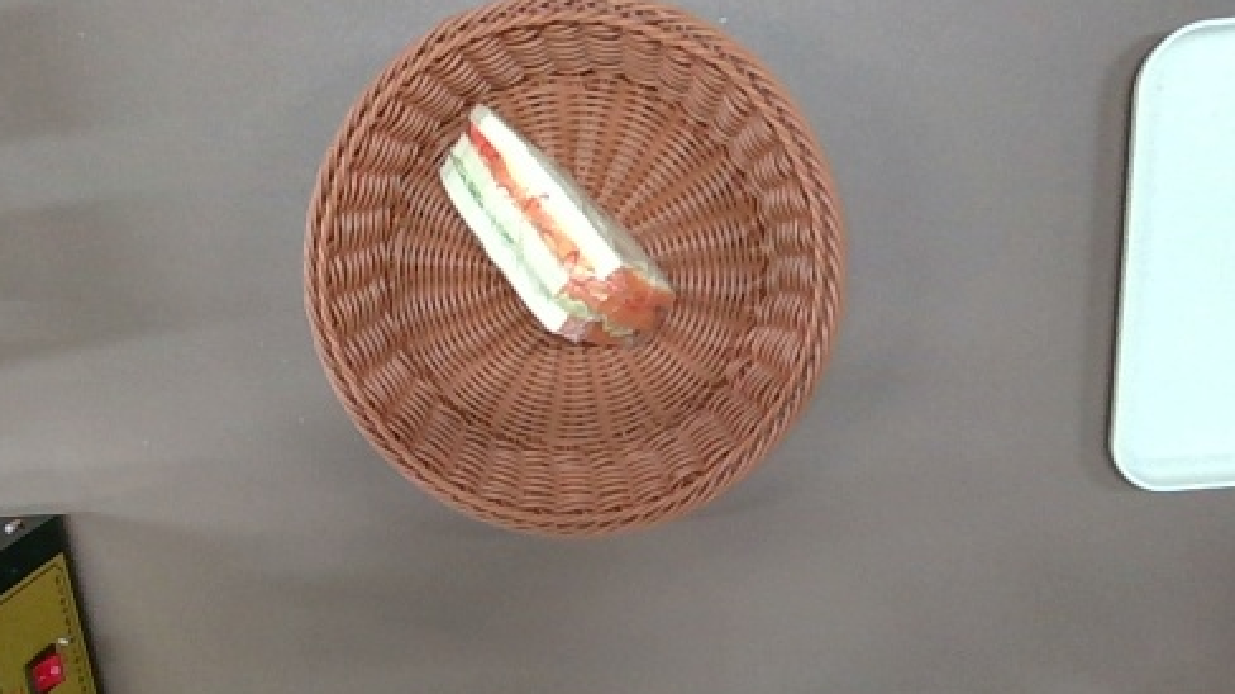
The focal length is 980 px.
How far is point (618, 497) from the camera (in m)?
0.580
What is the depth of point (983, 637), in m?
0.636
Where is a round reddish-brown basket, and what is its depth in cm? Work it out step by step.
Location: (396, 378)
Endpoints: (383, 454), (766, 71)
Size in pixels = sqrt((766 - 383)^2 + (454 - 71)^2) = 542 px
Real size ≈ 29.2 cm
Depth = focal length * real size / size in pixels = 980 * 29.2 / 542 = 52.8 cm
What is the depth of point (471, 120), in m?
0.532
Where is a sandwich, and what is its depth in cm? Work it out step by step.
Location: (555, 234)
Endpoints: (503, 278), (586, 195)
Size in pixels = sqrt((586 - 503)^2 + (278 - 195)^2) = 117 px
Real size ≈ 5.7 cm
Depth = focal length * real size / size in pixels = 980 * 5.7 / 117 = 47.7 cm
